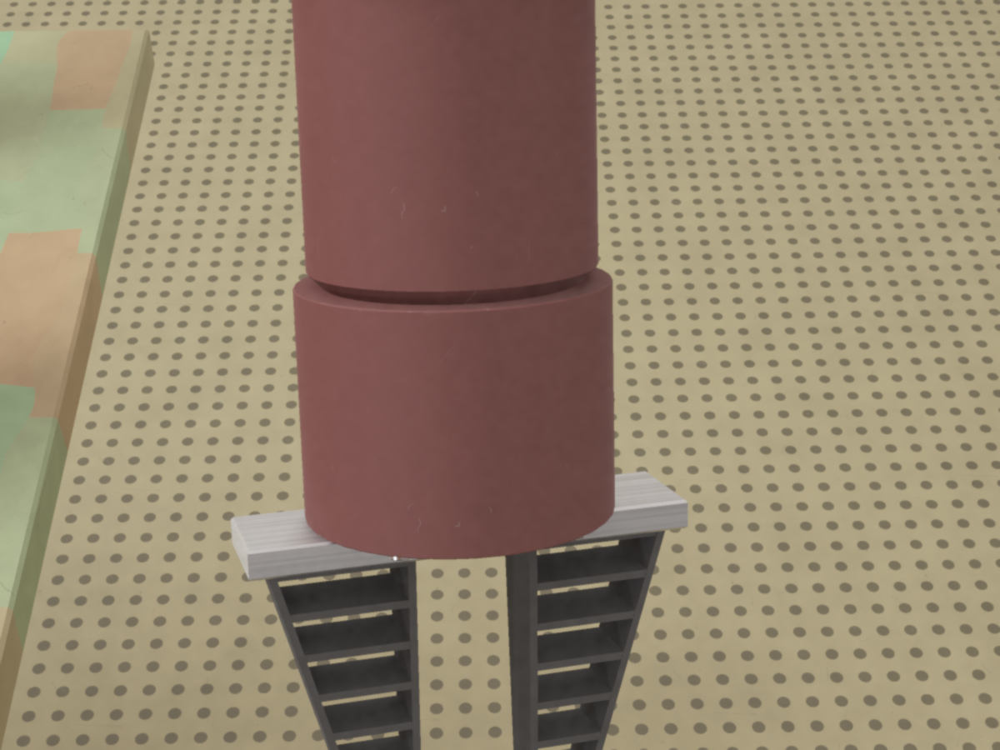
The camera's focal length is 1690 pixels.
Operator: How far away does the spot at column 676, row 475 sit from the point where this was shot? Report lengths in m. A rough figure will do.
Robot: 2.0 meters.
Operator: What distance separates the spot at column 642, row 637 from the camera? Report lengths in m. A rough figure will do.
Robot: 1.8 meters.
Operator: Does the camera see the spot at column 46, row 582 at a greater distance than the spot at column 612, row 247? Write 1 for yes and 0 for no.
Robot: 0
